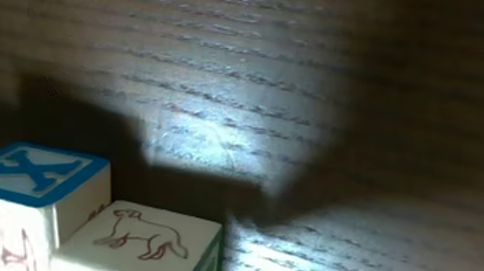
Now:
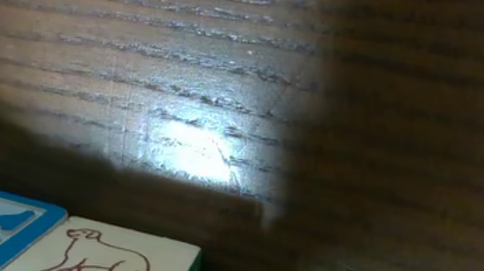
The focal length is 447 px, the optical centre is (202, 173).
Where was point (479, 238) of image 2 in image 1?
[420, 207]
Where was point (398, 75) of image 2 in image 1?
[356, 80]
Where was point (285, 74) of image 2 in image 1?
[270, 77]
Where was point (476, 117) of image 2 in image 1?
[415, 112]
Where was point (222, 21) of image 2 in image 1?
[220, 35]
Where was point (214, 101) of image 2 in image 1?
[214, 98]
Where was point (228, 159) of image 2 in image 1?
[225, 144]
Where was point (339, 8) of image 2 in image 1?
[311, 27]
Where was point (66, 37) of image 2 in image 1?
[94, 44]
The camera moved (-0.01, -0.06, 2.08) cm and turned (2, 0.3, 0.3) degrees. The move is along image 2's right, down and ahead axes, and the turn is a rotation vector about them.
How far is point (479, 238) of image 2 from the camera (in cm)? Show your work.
Same point in image 1: (420, 207)
Lens distortion: small
Without the rotation = (420, 207) rotated by (-2, -0.3, -0.3) degrees = (418, 221)
Shift in x = 418 - 479 = -61 px
Pixels from centre = 418 - 202 = 216 px
Depth = (focal length * move right - pixels from centre * move ahead) / shift = (447 * (-0.01) - 216 * 2.08) / (-61) = (-4.47 - 449.28) / (-61) = -453.75 / (-61) = 7.4 cm
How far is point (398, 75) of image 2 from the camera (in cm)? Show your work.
Same point in image 1: (356, 80)
Lens distortion: small
Without the rotation = (356, 80) rotated by (-2, -0.3, -0.3) degrees = (352, 96)
Shift in x = 352 - 398 = -46 px
Pixels from centre = 352 - 202 = 150 px
Depth = (focal length * move right - pixels from centre * move ahead) / shift = (447 * (-0.01) - 150 * 2.08) / (-46) = (-4.47 - 312) / (-46) = -316.47 / (-46) = 6.9 cm
